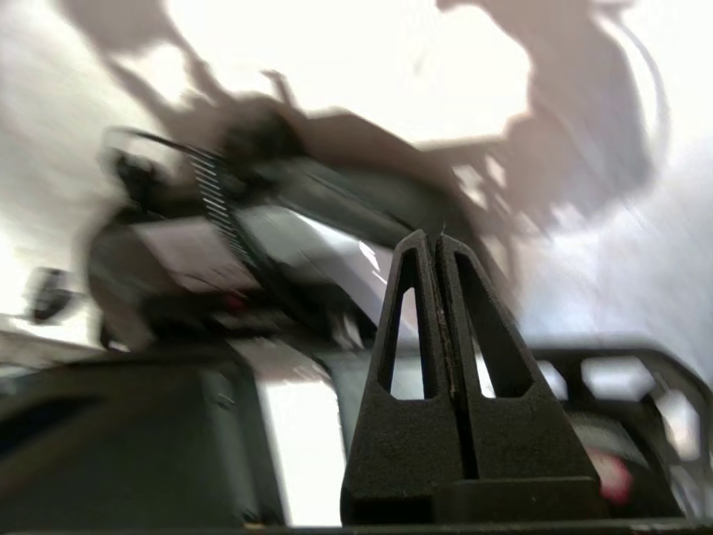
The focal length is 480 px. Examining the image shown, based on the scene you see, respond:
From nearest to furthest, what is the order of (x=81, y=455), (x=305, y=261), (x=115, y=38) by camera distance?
(x=81, y=455)
(x=305, y=261)
(x=115, y=38)

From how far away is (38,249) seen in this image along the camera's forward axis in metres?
0.941

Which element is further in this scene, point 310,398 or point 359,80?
point 359,80

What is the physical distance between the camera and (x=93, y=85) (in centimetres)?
68.6

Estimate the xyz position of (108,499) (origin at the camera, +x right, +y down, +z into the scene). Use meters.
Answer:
(-0.138, 0.130, 0.280)

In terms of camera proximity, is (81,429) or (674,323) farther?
(674,323)

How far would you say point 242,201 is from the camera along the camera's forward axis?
0.448 m

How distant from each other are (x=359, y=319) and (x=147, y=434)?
261mm

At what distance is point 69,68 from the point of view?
675 millimetres

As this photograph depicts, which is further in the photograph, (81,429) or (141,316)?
(141,316)

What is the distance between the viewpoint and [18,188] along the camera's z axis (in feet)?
2.753

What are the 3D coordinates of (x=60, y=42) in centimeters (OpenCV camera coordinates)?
(-37.8, -28.9, 65.1)

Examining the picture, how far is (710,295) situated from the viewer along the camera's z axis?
655 millimetres

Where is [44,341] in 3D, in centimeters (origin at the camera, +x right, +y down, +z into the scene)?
(-68.8, 16.4, 112.7)

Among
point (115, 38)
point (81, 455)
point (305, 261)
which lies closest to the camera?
point (81, 455)

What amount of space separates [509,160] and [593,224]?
0.150 meters

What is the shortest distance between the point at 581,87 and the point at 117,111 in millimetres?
618

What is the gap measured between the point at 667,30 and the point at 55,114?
2.633ft

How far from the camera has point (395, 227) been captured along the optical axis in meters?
0.482

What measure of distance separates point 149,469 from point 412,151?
479mm

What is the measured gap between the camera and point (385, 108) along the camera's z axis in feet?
2.020

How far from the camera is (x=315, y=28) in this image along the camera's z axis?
0.565 meters

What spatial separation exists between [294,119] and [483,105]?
246 mm
